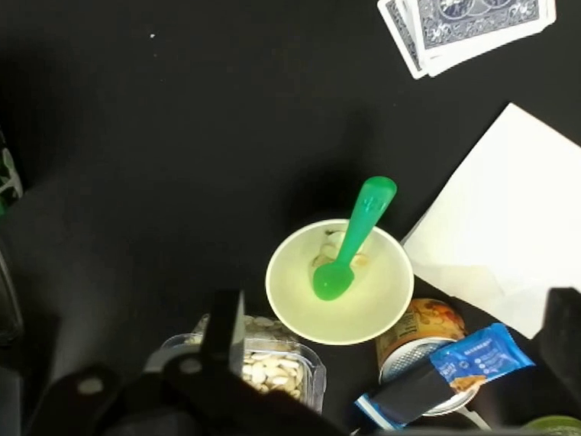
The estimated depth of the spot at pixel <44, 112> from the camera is forty-five centimetres.
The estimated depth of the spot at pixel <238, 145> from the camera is forty-six centimetres.
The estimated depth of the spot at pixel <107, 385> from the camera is eleven centimetres.
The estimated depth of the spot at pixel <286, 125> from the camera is forty-five centimetres.
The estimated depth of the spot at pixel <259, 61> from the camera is forty-three centimetres.
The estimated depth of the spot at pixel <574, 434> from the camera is fifty-four centimetres.
